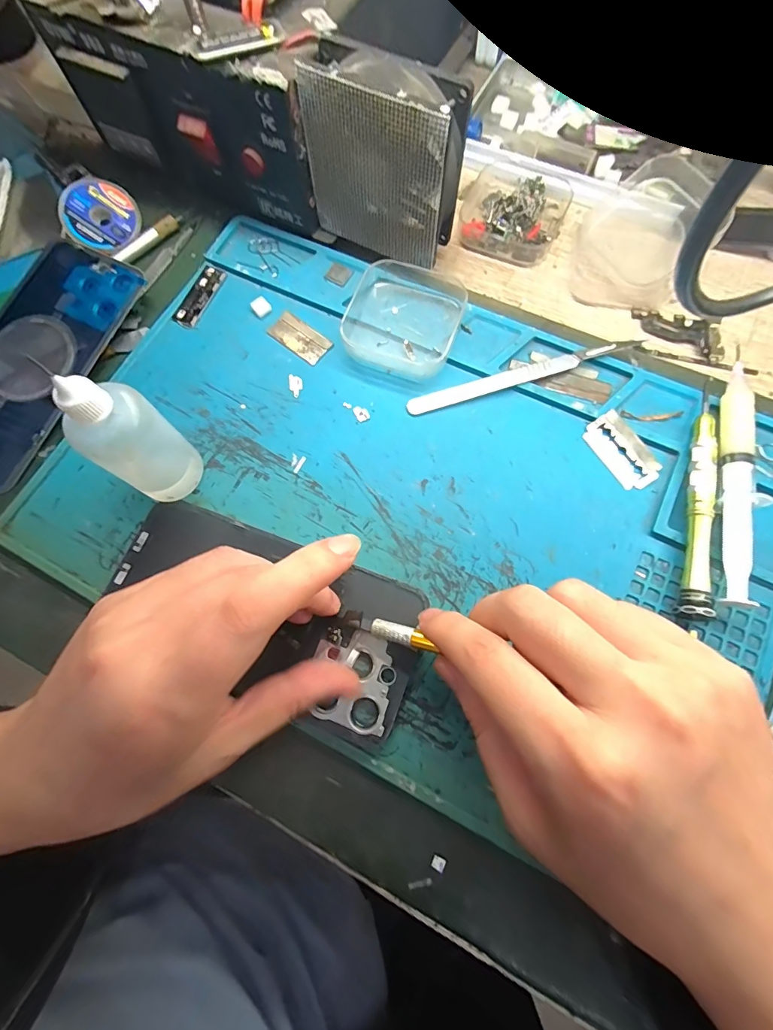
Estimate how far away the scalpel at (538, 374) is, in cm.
23.7
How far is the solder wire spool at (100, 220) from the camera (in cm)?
27.2
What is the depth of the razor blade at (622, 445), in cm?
22.4
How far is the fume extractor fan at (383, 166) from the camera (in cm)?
22.9
